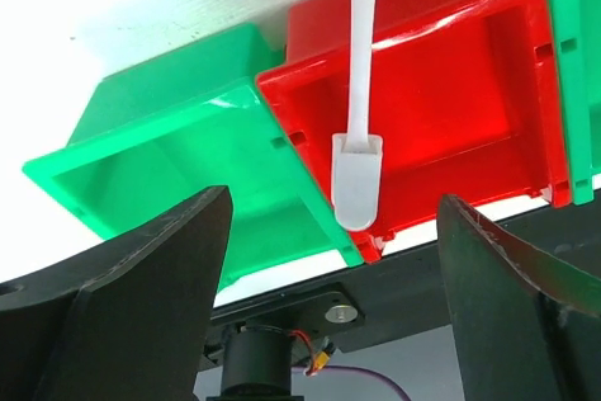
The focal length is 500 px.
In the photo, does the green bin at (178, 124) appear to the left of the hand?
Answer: Yep.
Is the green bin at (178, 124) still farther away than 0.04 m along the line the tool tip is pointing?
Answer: Yep.
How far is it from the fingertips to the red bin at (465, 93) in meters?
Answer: About 0.186 m.
